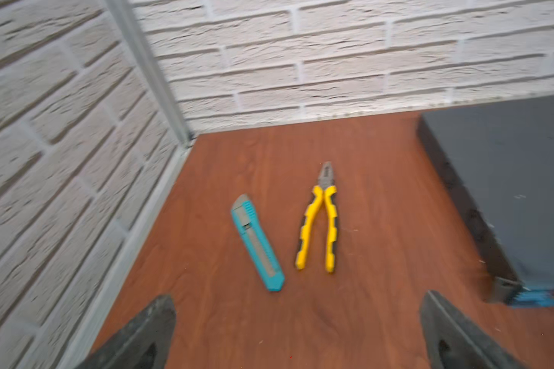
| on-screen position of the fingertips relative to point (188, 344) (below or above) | above |
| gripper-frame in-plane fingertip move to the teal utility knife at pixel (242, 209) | left by 0.088 m; down by 0.161 m |
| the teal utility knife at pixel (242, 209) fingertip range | 0.316 m |
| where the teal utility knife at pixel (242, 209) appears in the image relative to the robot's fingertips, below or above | above |
